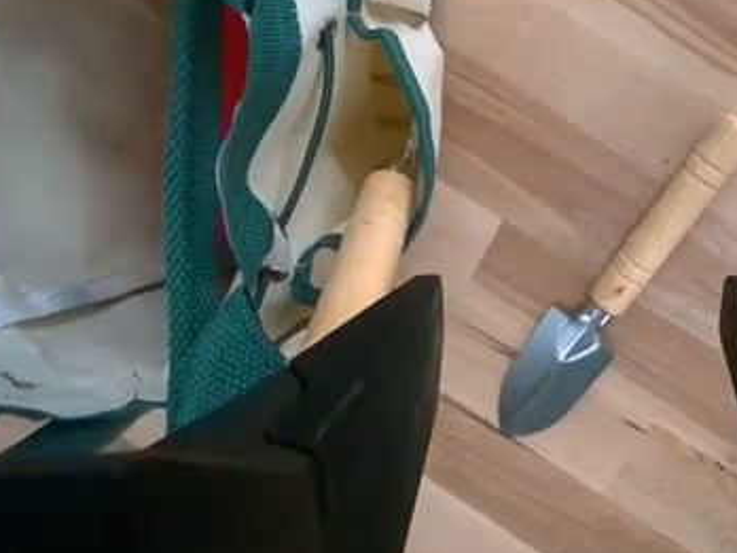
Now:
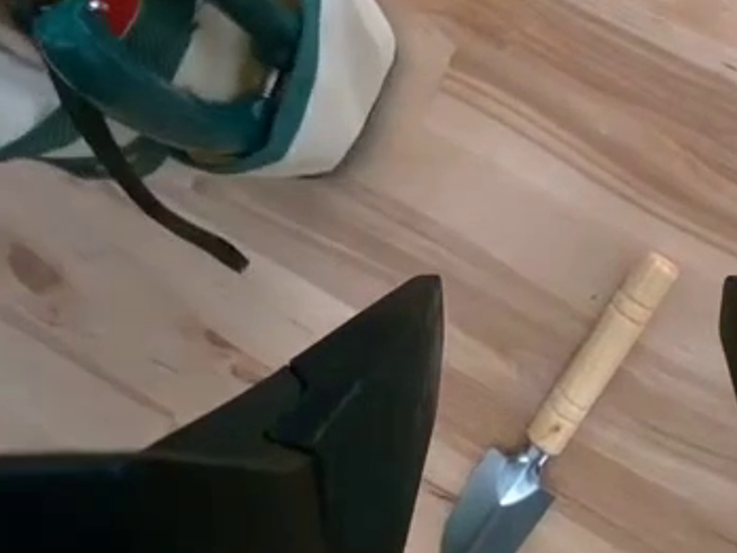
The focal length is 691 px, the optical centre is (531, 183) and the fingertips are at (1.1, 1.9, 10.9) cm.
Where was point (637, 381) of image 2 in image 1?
[704, 247]
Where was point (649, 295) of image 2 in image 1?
[724, 159]
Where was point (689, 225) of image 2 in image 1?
out of view
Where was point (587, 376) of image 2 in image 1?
[654, 239]
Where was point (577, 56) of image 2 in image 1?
out of view
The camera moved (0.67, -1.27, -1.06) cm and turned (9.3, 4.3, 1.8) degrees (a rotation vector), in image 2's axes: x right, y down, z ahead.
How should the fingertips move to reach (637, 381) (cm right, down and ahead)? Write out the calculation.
In image 1: (704, 247)
Lens distortion: small
Without the rotation = (704, 247) rotated by (-9.3, -4.3, -1.8) degrees = (657, 356)
Disparity in y = 356 - 381 = -25 px
Pixels from centre = 356 - 183 = 173 px
Depth = (focal length · move down - pixels from centre · move ahead) / disparity = (691 · (-1.27) - 173 · (-1.06)) / (-25) = (-877.57 - (-183.38)) / (-25) = -694.19 / (-25) = 27.8 cm
Right of the camera = (x - centre x) · depth / focal length = (637 - 531) · 27.8 / 691 = 4.3 cm
Down from the camera = (y - centre y) · depth / focal length = (381 - 183) · 27.8 / 691 = 8.0 cm
Offset = (right, down, depth) - fingertips = (4.3, 8.0, 27.8) - (1.1, 1.9, 10.9) = (3.2, 6.1, 16.9) cm
If I closed now, would that point be between the fingertips? no
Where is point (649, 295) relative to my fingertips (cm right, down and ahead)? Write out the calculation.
In image 1: (724, 159)
Lens distortion: small
Without the rotation = (724, 159) rotated by (-9.3, -4.3, -1.8) degrees = (671, 266)
Disparity in y = 266 - 295 = -29 px
Pixels from centre = 266 - 183 = 83 px
Depth = (focal length · move down - pixels from centre · move ahead) / disparity = (691 · (-1.27) - 83 · (-1.06)) / (-29) = (-877.57 - (-87.98)) / (-29) = -789.59 / (-29) = 27.2 cm
Right of the camera = (x - centre x) · depth / focal length = (649 - 531) · 27.2 / 691 = 4.6 cm
Down from the camera = (y - centre y) · depth / focal length = (295 - 183) · 27.2 / 691 = 4.4 cm
Offset = (right, down, depth) - fingertips = (4.6, 4.4, 27.2) - (1.1, 1.9, 10.9) = (3.5, 2.5, 16.3) cm
If I closed now, would that point be between the fingertips? no
